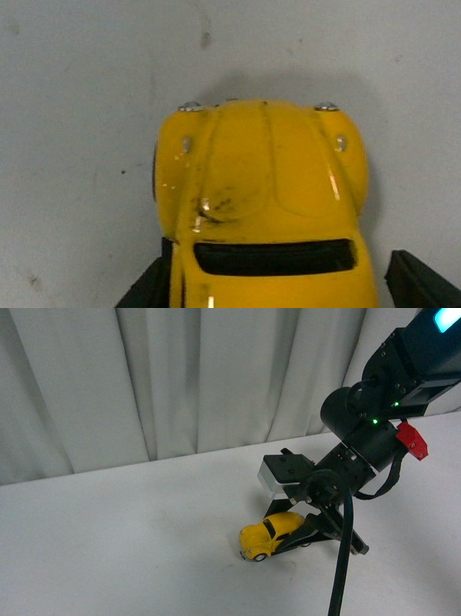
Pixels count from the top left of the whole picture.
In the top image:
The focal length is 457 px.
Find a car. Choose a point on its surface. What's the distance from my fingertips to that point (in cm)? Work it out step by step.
Where the fingertips would meet: pixel (259, 264), depth ≈ 10.0 cm
Car: pixel (269, 283), depth ≈ 8.1 cm
Ahead = object depth - fingertip depth = 8.1 - 10.0 = -1.9 cm
Right of the fingertips ≈ 0.0 cm
Down from the fingertips ≈ -0.1 cm
Total distance = √(ahead² + right² + down²) = √((-1.9)² + 0.0² + (-0.1)²) = 1.9 cm
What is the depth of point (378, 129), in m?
0.130
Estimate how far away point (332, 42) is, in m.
0.134
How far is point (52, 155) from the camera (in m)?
0.114
